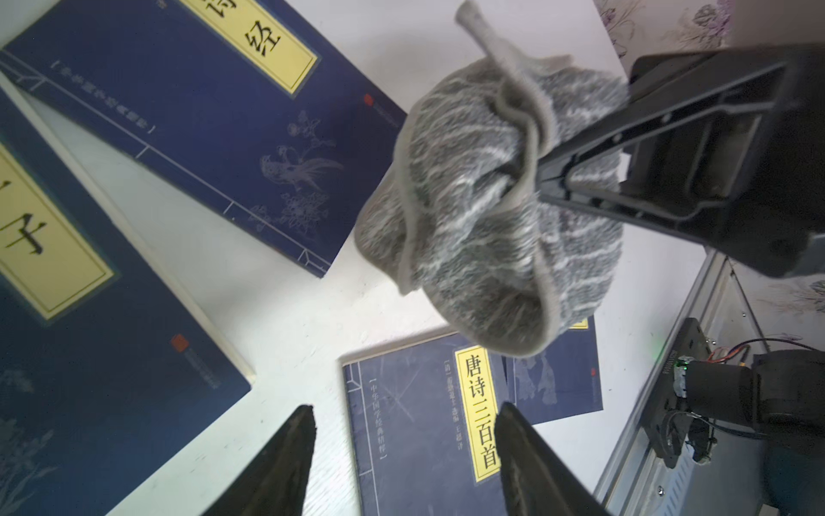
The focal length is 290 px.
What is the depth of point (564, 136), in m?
0.109
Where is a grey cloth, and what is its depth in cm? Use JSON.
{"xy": [511, 262], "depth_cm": 12.2}
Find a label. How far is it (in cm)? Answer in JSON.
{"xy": [245, 24], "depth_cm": 18.7}
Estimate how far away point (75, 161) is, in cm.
15.1
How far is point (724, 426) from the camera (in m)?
0.373
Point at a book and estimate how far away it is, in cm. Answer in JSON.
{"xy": [213, 87], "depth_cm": 17.2}
